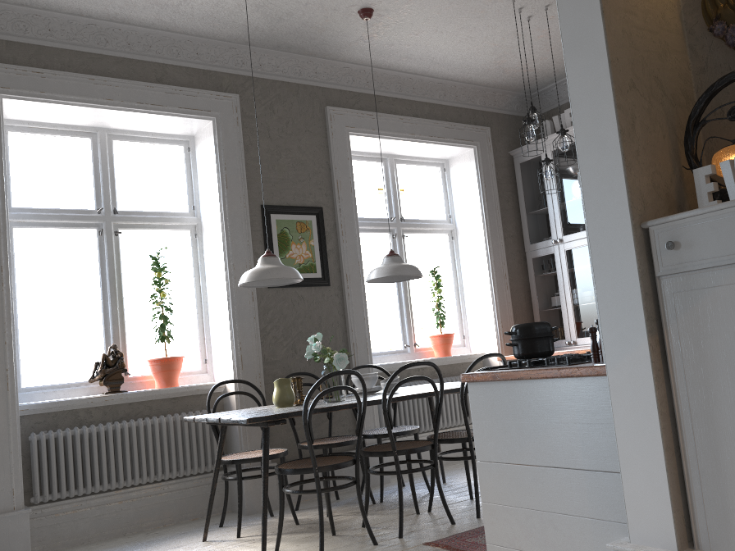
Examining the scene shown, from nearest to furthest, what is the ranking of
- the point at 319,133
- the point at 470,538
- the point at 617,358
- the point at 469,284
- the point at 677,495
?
the point at 677,495 < the point at 617,358 < the point at 470,538 < the point at 319,133 < the point at 469,284

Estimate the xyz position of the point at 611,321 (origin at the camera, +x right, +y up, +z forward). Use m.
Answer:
(0.79, -0.15, 2.33)

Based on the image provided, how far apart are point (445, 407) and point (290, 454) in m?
1.59

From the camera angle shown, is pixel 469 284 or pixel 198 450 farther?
pixel 469 284

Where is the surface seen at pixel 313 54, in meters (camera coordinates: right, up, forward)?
(-0.41, 1.69, 5.58)

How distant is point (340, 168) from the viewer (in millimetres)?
5758

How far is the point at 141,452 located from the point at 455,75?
3.96 meters

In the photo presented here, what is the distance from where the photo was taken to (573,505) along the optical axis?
254 cm

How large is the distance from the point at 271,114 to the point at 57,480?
9.61 ft

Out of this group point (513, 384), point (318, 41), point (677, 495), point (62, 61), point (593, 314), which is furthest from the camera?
point (593, 314)

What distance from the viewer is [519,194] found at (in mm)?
6776

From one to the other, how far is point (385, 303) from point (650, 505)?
27.9ft

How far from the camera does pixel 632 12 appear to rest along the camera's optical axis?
2.43 meters

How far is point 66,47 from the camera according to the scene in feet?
15.6

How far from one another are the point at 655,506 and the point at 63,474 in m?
3.57

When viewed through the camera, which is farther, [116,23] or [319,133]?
[319,133]

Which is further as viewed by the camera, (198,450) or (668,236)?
(198,450)

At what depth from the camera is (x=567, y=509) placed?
101 inches

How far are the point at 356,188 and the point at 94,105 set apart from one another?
6.16 metres

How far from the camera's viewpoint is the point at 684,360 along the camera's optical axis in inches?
85.2

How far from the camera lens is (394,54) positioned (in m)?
5.72

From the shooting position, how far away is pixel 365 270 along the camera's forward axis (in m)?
10.6

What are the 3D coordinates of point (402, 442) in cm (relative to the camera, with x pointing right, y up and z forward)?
(21, -100, 433)
